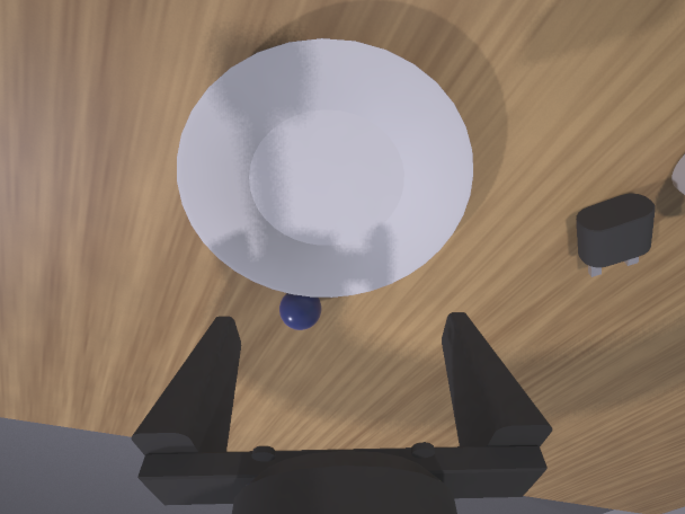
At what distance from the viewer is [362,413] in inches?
15.57

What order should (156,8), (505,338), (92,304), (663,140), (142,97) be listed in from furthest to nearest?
1. (505,338)
2. (92,304)
3. (663,140)
4. (142,97)
5. (156,8)

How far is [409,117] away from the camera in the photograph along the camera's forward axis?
0.18 m

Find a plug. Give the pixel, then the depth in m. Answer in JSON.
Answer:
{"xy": [615, 231], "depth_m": 0.220}

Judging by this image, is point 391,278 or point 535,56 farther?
point 391,278

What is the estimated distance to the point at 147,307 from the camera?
0.28 m

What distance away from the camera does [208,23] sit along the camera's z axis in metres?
0.16

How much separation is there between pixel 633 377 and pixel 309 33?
0.41 m

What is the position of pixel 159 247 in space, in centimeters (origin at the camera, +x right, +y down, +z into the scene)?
(-11.2, -0.6, 24.1)

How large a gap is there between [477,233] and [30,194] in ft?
0.84

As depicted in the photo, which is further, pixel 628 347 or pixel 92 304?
pixel 628 347

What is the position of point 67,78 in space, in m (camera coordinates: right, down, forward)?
(-0.122, -0.079, 0.176)

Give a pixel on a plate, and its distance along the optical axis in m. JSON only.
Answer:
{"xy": [325, 168], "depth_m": 0.207}

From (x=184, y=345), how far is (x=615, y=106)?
317 mm

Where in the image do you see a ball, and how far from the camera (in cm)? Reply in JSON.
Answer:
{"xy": [300, 311], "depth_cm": 25.0}

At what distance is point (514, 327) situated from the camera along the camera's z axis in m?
0.31

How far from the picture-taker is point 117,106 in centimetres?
18.5

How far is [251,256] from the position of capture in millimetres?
232

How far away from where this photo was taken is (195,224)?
21.1 centimetres

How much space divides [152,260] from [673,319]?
396 millimetres
